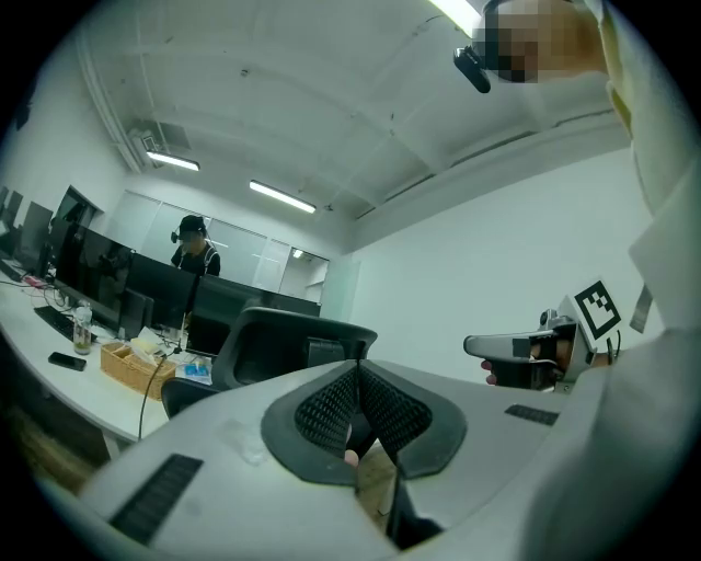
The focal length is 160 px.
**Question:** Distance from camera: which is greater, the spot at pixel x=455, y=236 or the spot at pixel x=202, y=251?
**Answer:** spot at pixel x=455, y=236

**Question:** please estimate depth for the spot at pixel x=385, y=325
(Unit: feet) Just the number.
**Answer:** 6.6

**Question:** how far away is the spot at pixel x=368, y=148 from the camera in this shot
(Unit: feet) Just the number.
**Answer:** 6.8

